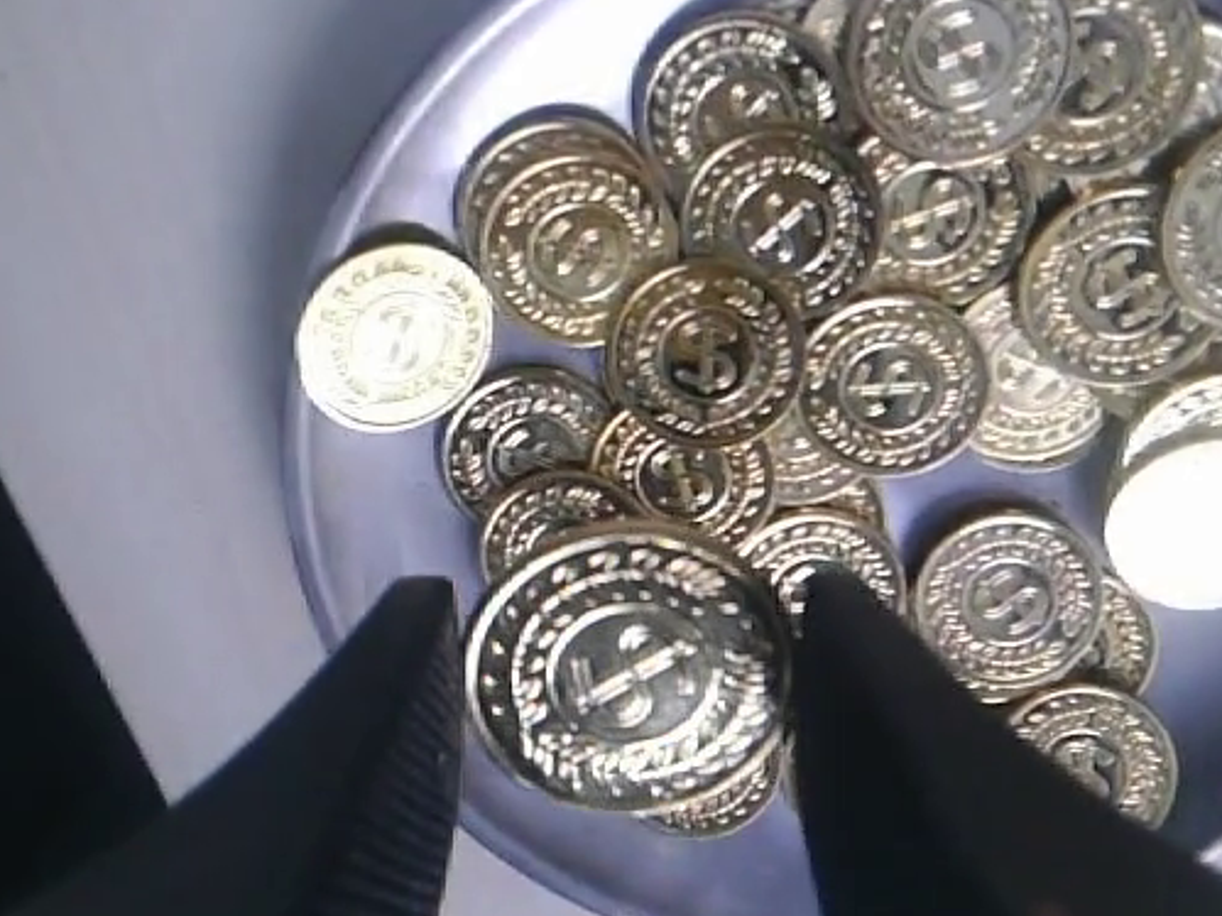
[request] Seen from the camera, does reaching the single gold coin at pixel x=625, y=684 from its right put the hand between the stray coin at pixel x=393, y=329 and the single gold coin at pixel x=625, y=684?
[reply] no
[request] In a depth visualization where nearer surfaces are drawn brighter, which would appear brighter, the stray coin at pixel x=393, y=329 or the single gold coin at pixel x=625, y=684?
[reply] the single gold coin
[request] Using clock directions with 12 straight ahead, is the stray coin at pixel x=393, y=329 nearer 3 o'clock or 9 o'clock for someone in front of the camera facing it?
[reply] 3 o'clock
[request] Sweeping upward from the bottom border of the picture, would the stray coin at pixel x=393, y=329 be reached after the single gold coin at pixel x=625, y=684?
[reply] yes
